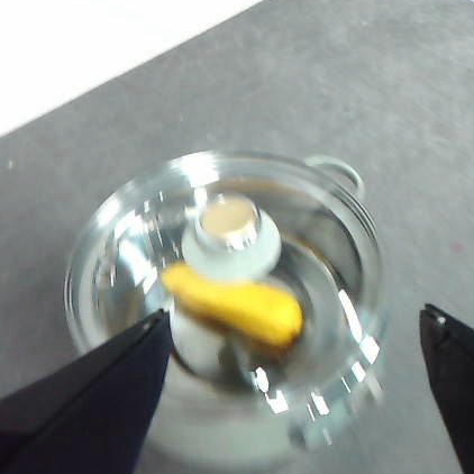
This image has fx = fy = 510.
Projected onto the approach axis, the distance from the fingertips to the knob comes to 8.0 in.
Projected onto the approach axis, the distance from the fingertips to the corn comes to 10.3 in.
